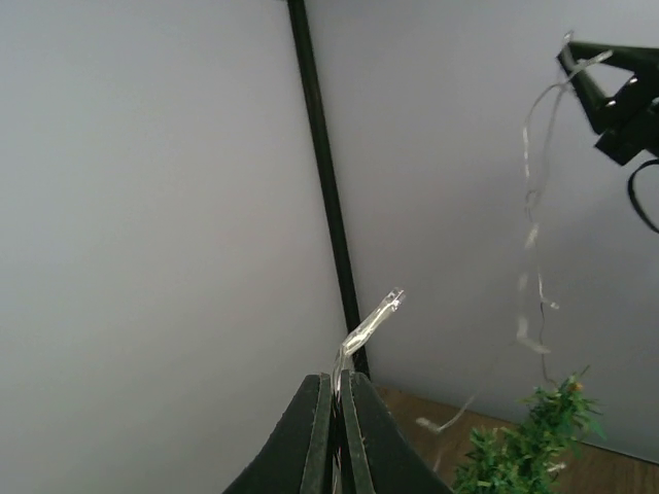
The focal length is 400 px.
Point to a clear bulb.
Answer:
(379, 315)

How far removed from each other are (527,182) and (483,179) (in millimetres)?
80

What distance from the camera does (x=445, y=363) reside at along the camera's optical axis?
3.151ft

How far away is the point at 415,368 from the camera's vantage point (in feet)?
3.346

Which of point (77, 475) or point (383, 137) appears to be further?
point (383, 137)

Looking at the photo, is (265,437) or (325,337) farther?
(325,337)

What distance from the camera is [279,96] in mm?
880

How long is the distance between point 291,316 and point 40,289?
49.8 centimetres

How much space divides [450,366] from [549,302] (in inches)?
11.51

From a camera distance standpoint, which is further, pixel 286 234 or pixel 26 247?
pixel 286 234

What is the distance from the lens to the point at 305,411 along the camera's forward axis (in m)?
0.073

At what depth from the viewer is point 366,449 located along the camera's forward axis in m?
0.060

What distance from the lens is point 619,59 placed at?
317 mm

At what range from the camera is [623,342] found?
0.705m

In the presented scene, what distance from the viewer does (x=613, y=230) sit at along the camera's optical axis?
66.3 cm

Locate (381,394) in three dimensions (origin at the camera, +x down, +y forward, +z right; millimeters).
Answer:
(361, 1009, 120)

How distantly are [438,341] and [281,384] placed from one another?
1.238ft

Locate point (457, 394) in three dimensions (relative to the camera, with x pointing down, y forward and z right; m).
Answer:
(0.346, 0.963, 0.297)
